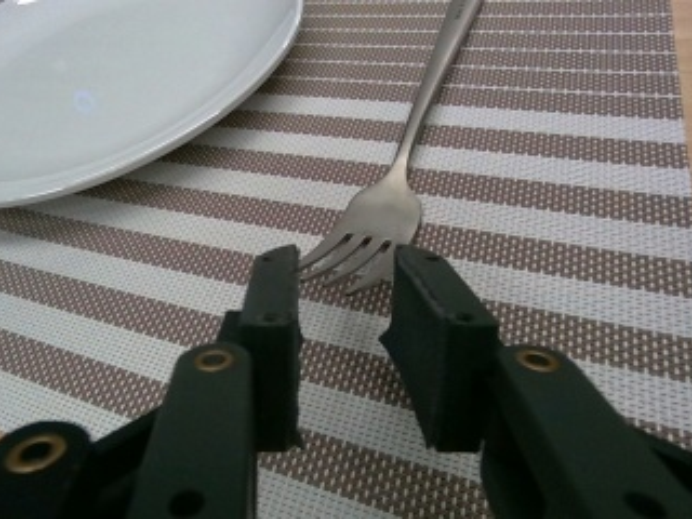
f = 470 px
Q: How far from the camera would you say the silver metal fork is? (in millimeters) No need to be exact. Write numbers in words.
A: One hundred fifty-six millimetres.
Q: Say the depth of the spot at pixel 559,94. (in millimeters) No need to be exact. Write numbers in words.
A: One hundred seventy-one millimetres.
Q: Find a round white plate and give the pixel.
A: 63,85
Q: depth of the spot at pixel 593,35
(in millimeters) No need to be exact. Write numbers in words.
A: One hundred eighty-eight millimetres.
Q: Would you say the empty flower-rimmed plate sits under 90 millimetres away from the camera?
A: Can't see any empty flower-rimmed plate.
